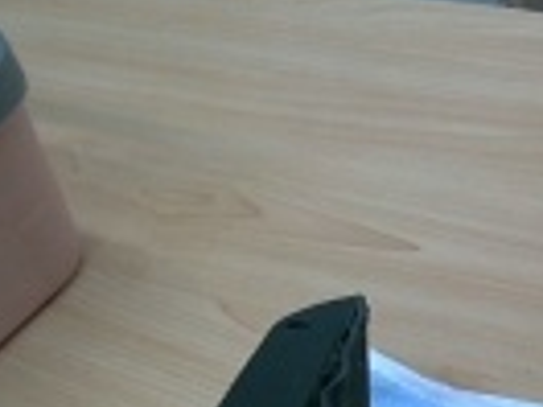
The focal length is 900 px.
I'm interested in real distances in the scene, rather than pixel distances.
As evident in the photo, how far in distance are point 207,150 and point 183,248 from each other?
0.222 feet

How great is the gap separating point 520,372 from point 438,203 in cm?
9.6

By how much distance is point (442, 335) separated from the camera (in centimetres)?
29.8

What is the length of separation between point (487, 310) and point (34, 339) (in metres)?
0.163

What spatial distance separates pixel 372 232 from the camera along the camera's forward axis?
13.75 inches

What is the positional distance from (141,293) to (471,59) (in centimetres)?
19.5

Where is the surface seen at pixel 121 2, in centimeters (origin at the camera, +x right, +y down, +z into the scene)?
(-8.1, -11.4, 57.1)

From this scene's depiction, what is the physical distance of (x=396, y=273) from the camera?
0.327 metres

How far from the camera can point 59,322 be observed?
13.92 inches

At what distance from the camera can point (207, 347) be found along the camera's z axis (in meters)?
0.323

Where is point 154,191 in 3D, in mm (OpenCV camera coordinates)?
(-47, -4, 407)

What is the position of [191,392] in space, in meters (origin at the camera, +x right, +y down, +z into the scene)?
(-0.025, 0.063, 0.307)

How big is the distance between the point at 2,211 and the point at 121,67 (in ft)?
0.606

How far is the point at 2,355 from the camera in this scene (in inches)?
13.64

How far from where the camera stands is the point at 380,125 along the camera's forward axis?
408 millimetres

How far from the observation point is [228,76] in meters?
0.473

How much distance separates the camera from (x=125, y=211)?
1.310ft
